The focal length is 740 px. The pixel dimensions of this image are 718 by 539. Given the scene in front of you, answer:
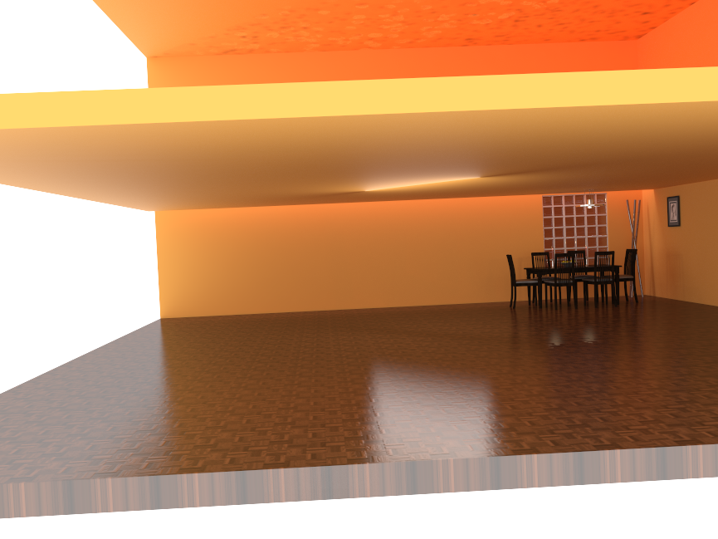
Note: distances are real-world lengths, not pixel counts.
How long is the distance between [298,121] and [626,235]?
32.0 ft

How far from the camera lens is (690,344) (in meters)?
6.93

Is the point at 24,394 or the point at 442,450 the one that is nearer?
the point at 442,450

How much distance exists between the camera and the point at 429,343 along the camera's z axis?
7727 millimetres

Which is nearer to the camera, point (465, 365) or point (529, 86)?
point (529, 86)

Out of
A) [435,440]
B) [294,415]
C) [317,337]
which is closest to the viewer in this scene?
[435,440]

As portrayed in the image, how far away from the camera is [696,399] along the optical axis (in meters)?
4.72

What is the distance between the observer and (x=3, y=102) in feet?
11.5

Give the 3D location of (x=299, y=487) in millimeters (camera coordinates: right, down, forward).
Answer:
(-295, 1072, 3633)

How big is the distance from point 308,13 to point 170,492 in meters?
7.76

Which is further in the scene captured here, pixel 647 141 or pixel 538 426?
pixel 647 141

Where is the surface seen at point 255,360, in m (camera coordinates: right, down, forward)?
(-1.00, 0.88, 7.06)

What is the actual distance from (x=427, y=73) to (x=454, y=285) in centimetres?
348

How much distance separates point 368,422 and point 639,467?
1552mm

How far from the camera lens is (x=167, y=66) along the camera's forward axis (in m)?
11.7

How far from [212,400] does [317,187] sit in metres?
3.39

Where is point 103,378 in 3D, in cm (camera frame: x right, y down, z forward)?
(-225, 96, 645)

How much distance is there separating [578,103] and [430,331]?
529cm

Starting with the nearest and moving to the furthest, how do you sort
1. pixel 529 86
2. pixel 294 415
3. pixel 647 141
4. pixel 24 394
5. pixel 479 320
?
pixel 529 86, pixel 294 415, pixel 647 141, pixel 24 394, pixel 479 320

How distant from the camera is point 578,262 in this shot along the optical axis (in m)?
11.7

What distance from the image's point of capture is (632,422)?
422 centimetres

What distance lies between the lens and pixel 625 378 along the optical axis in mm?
5477

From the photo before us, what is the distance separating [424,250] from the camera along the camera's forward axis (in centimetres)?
1207
